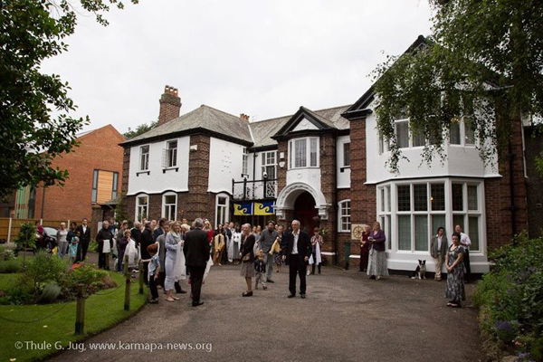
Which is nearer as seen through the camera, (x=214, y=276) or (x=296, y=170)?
(x=214, y=276)

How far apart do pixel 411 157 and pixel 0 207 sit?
43.2 metres

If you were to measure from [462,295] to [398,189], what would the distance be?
6421 mm

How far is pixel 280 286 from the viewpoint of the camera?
12.1 m

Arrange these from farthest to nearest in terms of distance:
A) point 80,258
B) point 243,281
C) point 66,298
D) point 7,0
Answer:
1. point 80,258
2. point 243,281
3. point 66,298
4. point 7,0

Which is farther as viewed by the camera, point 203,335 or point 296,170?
point 296,170

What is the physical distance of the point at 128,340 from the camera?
670 cm

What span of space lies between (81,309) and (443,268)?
12079mm

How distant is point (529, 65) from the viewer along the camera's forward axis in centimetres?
684

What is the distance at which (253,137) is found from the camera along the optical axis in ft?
85.7

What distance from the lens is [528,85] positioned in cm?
686

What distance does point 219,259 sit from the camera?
738 inches

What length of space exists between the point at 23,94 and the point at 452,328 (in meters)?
8.37

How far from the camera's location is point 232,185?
23.6m

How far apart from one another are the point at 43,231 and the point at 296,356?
22658 mm

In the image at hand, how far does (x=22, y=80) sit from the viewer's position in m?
5.79

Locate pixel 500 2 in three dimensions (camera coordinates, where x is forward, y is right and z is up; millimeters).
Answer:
(6012, 3496, 2734)

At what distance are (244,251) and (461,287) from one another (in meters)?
5.39

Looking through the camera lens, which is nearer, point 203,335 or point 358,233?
point 203,335

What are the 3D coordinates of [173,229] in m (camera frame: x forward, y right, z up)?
(9.62, -2.40, -1.18)

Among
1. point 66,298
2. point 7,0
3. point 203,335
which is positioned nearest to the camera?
point 7,0

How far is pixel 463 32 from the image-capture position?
276 inches

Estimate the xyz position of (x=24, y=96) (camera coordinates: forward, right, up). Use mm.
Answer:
(5758, -3613, 1240)
